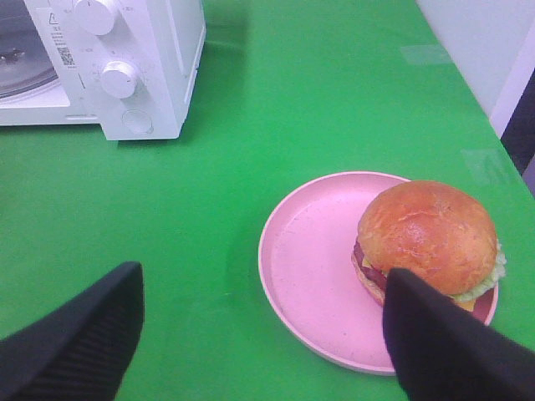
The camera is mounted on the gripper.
left or right of the jaws: the pink plate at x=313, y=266
Answer in a sentence.
=> The pink plate is positioned to the gripper's right.
Distance, please: fingertips to the burger. Answer in a sentence.
=> The burger lies roughly 201 mm from the fingertips.
By how much should the gripper move forward to bring its tips level with the pink plate? Answer in a sentence.
=> Along the gripper's pointing direction, the pink plate lies ahead of the fingertips by 238 mm.
